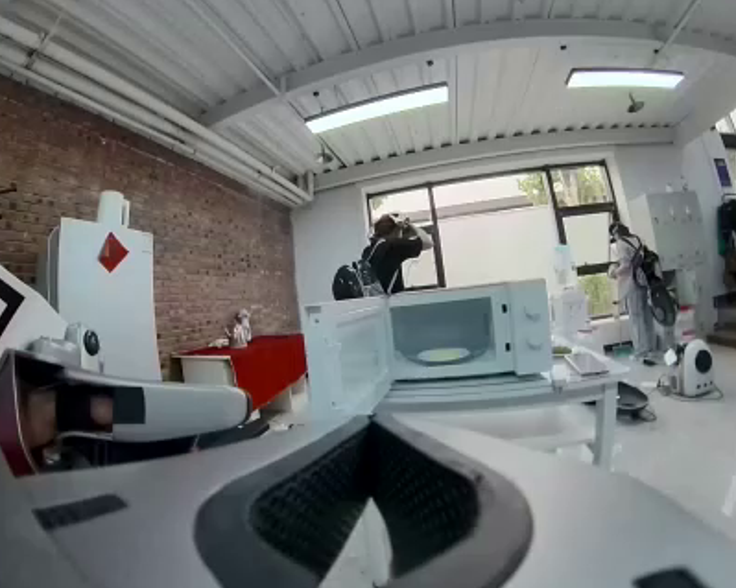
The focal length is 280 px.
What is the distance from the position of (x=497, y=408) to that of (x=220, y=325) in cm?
244.1

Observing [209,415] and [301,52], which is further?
[301,52]

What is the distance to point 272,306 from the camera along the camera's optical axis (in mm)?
3181

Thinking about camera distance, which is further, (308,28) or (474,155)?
(474,155)

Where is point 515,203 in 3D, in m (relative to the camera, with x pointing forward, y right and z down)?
(3.054, 1.788, -1.082)

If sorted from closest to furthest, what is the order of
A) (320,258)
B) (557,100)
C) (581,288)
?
(557,100) < (581,288) < (320,258)

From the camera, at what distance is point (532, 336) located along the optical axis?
601 mm

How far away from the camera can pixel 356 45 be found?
1514mm

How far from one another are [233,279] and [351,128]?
6.286 ft

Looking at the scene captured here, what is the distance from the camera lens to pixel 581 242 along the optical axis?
2774mm

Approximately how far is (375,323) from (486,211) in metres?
3.11

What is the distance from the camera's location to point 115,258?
3.443 ft

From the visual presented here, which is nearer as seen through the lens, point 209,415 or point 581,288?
point 209,415

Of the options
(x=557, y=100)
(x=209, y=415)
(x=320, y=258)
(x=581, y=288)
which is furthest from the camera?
(x=320, y=258)

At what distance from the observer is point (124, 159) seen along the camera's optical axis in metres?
1.53

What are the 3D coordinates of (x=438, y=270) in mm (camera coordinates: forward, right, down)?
(3407, 870, -295)

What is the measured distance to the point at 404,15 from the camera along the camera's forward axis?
50.19 inches

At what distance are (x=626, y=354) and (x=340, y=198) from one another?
3.79m

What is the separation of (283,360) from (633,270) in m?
3.21

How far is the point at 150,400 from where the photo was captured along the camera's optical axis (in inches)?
4.33

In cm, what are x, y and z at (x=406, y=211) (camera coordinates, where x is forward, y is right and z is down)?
(353.3, 50.5, -108.2)

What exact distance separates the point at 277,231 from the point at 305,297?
0.96 metres

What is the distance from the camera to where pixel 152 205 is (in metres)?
1.78
